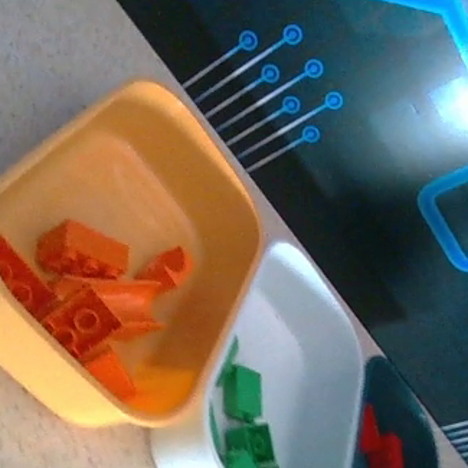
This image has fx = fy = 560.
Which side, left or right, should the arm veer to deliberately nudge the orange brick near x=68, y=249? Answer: left
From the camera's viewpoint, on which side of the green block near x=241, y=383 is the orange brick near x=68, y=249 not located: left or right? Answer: right
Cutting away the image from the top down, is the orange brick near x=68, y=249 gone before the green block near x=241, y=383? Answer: yes
